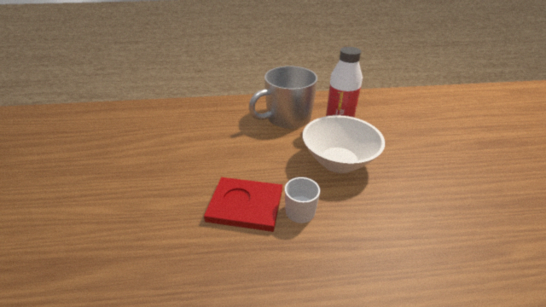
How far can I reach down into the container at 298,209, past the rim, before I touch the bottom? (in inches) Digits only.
1.2
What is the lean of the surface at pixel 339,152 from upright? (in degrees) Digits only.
89
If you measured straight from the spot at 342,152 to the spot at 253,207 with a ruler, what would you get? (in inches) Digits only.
6.8
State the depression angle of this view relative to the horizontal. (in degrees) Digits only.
39
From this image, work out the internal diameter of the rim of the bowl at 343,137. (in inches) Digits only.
4.1
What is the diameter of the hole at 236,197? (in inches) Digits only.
1.3
